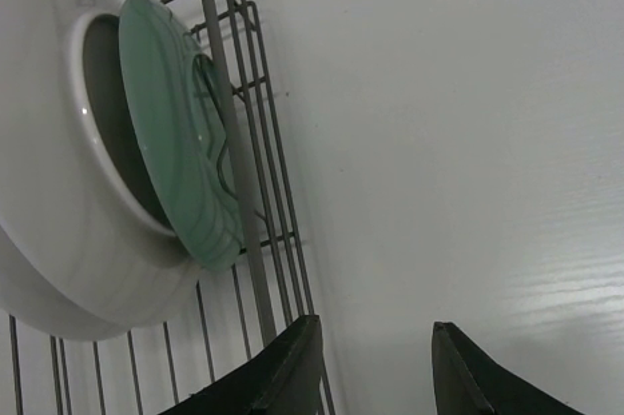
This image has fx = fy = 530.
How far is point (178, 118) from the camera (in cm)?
24.2
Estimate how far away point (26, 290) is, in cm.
20.5
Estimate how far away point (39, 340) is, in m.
0.410
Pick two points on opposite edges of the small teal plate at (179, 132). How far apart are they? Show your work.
True span ~ 13.7 cm
Edge pixels: (155, 0), (204, 267)
Apparent span = sqrt((204 - 155)**2 + (267 - 0)**2) = 271 px
